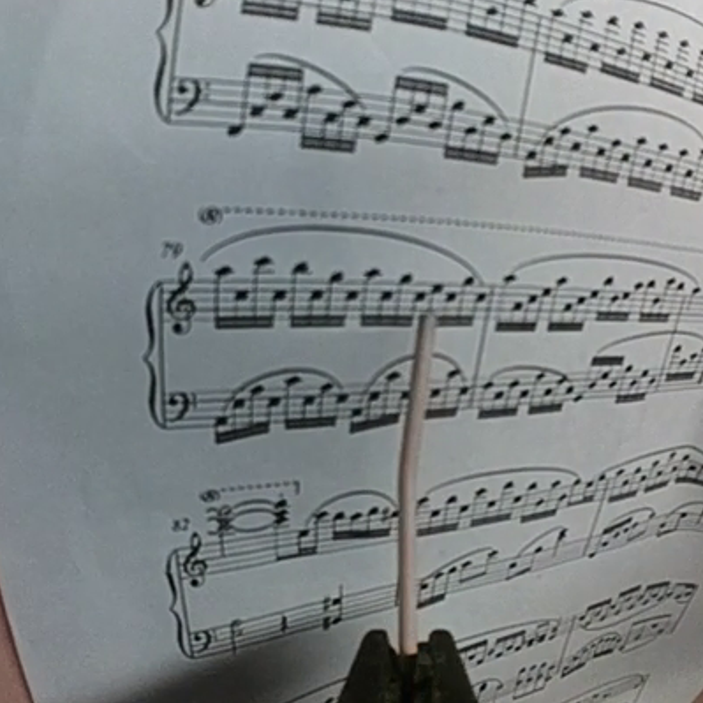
(1) Where does the page at [527, 247] sit laterally compared with the fingertips? Report lengths in m. Reply in plain English.
Solution: Looks like 0.019 m right.
(2) How far does the TCP still need to travel forward to reach the level of the page at [527, 247]? Report lengths in m. Reply in plain English.
Solution: Close to 0.030 m.
(3) In the robot's wrist image, does the tool tip move up or down to aim at the page at [527, 247]? Reply in plain English.
Solution: Shift up, then it points at the page at [527, 247].
